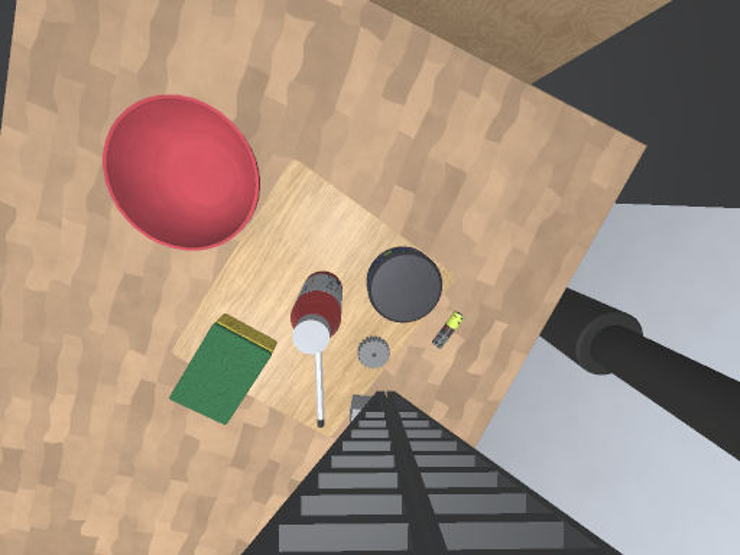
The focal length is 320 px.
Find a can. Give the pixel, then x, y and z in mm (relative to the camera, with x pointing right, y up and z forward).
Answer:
(403, 284), at (38, -7, 348)

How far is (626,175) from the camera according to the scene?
1.213 feet

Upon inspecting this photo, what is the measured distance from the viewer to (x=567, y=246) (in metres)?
0.387

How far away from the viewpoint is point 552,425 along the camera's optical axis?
2.001ft

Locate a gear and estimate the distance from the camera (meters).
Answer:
(373, 351), 0.391 meters

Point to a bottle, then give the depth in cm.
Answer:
[317, 312], 26.9 cm

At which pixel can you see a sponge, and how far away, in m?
(223, 369), 0.360 m

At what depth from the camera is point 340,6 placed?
30.7 cm

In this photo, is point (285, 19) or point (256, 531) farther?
point (256, 531)

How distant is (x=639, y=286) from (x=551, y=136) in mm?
370

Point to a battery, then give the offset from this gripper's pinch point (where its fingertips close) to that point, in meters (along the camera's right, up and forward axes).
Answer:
(447, 330), offset (0.089, -0.014, 0.259)

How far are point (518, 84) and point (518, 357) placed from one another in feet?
1.077

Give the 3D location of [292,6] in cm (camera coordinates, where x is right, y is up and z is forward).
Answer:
(-7.5, 26.2, 30.5)

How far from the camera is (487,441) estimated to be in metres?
0.764

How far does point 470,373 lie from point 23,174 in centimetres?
55.6

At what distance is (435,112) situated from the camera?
1.108 ft

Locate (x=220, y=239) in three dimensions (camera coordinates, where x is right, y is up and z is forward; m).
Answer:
(-0.151, 0.039, 0.317)

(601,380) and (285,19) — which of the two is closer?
(285,19)

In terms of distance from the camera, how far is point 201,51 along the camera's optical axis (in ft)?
1.014

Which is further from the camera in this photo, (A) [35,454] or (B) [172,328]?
(A) [35,454]

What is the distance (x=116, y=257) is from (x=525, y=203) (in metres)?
0.472

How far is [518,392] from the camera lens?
2.385ft

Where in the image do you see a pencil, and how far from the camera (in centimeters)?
[320, 389], 40.5 centimeters
